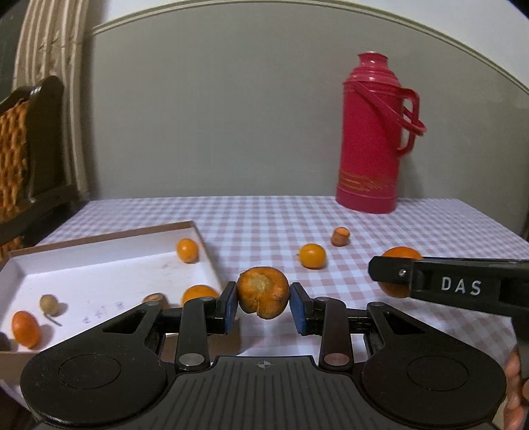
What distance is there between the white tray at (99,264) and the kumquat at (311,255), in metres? Approx. 0.305 metres.
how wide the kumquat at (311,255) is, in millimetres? Approx. 37 millimetres.
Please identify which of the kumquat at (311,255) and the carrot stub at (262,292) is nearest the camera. The carrot stub.
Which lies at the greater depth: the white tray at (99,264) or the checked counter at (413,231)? The checked counter.
